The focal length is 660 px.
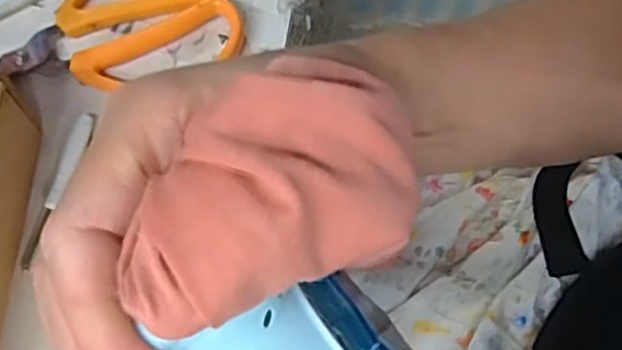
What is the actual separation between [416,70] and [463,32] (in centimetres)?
4.1

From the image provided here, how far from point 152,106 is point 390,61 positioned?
0.269 feet

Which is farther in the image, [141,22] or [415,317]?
[415,317]

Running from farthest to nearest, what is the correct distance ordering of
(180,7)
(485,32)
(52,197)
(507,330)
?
1. (507,330)
2. (180,7)
3. (52,197)
4. (485,32)

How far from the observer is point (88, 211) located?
0.151 metres

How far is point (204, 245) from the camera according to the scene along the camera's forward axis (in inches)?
5.56

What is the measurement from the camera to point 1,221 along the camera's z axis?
11.41 inches

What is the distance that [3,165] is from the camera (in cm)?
29.4

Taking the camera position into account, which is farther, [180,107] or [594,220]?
[594,220]

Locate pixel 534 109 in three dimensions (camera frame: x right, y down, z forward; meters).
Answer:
(0.088, -0.026, 0.261)

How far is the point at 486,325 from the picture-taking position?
0.426 m

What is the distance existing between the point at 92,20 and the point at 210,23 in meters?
0.065

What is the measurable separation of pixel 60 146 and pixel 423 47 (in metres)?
0.203

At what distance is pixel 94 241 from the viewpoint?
15.0cm

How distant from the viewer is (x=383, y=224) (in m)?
0.162

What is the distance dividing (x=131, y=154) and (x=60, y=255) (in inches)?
1.13

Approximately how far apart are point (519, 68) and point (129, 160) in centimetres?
16.1

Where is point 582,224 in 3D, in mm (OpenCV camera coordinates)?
(188, 35, 460)

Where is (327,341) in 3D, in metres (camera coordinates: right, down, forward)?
(0.004, 0.041, 0.164)

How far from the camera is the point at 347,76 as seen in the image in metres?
0.170

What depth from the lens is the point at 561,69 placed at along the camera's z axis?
26.5 cm

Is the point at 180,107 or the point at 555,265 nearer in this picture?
the point at 180,107

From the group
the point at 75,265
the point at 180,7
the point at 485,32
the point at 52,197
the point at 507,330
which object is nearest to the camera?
the point at 75,265
